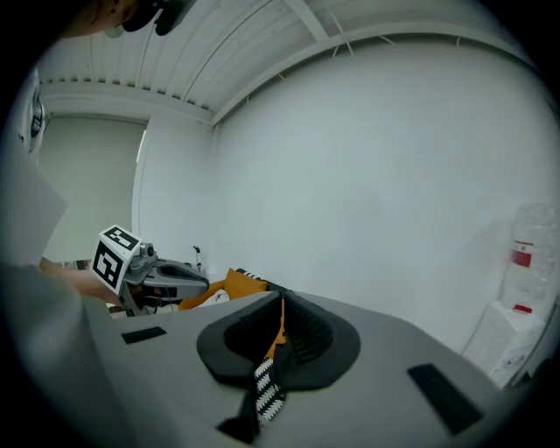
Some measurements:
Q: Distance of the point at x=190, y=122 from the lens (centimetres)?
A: ~158.8 centimetres.
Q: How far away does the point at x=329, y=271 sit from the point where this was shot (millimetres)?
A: ~822 millimetres.
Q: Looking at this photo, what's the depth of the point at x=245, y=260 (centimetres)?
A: ~133.6 centimetres.
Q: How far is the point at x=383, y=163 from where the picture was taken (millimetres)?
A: ~614 millimetres.
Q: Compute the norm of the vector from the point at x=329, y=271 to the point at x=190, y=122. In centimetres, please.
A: ~278.4 centimetres.
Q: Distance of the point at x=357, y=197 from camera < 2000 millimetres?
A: Yes.
